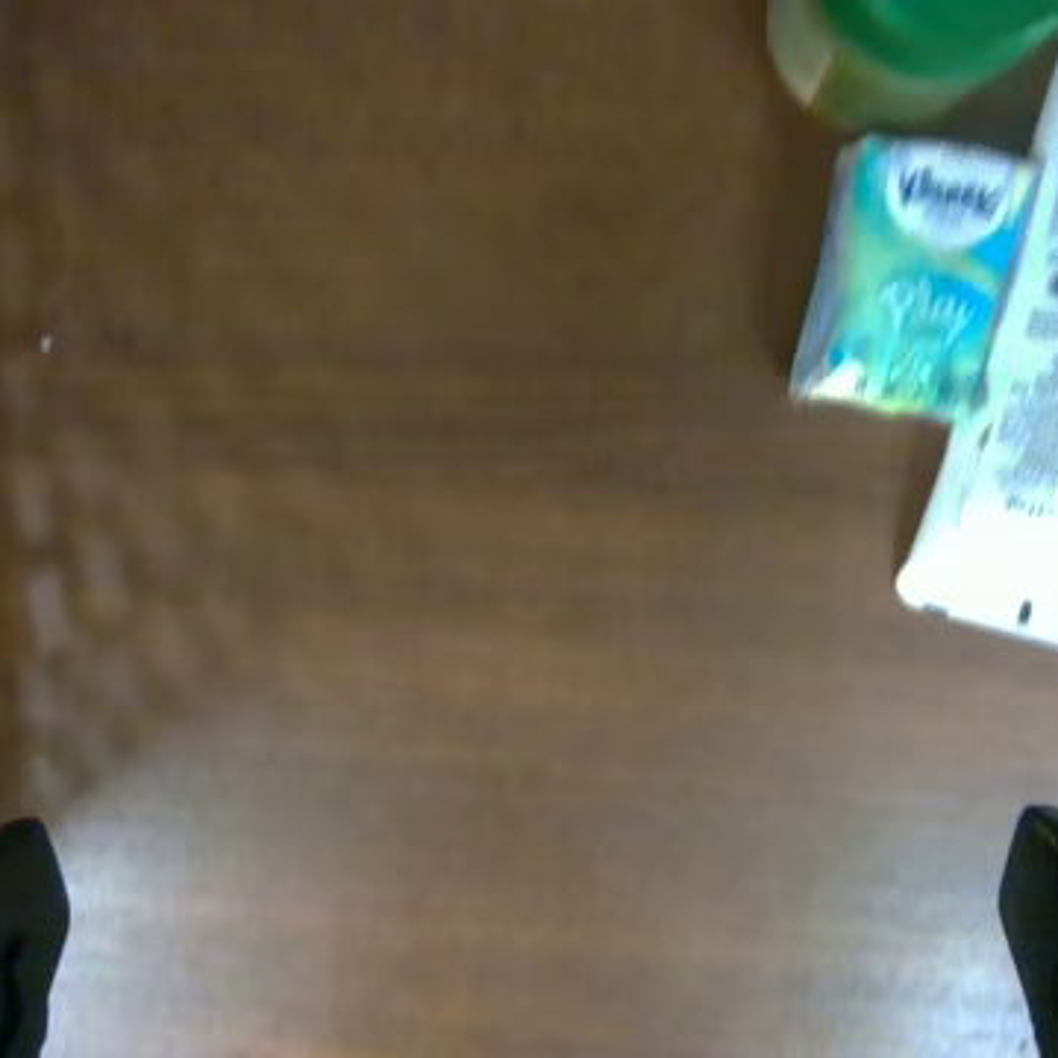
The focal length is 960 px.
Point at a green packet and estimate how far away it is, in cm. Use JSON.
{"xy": [933, 201], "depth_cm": 26.1}
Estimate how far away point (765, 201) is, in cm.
29.6
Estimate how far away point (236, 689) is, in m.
0.34
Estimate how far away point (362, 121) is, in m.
0.30
